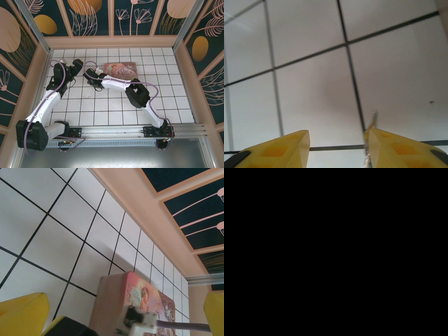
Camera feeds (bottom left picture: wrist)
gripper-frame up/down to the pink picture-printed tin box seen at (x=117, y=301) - down: 172 mm
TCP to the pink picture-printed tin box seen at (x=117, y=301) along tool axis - 159 mm
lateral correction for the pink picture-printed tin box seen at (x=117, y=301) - left: 16 mm
